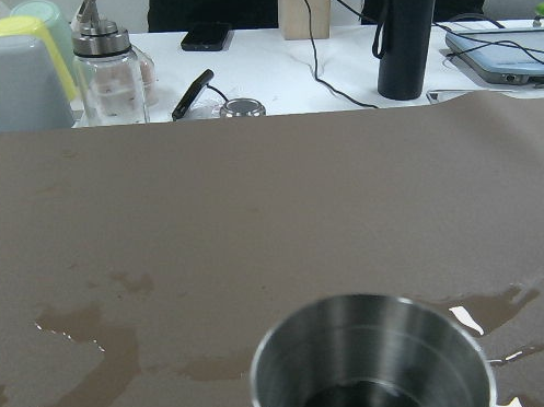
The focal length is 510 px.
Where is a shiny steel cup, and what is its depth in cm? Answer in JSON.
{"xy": [373, 391], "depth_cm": 19.6}
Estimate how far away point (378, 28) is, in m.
0.763
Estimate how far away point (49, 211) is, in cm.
34.5
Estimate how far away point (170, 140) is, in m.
0.433
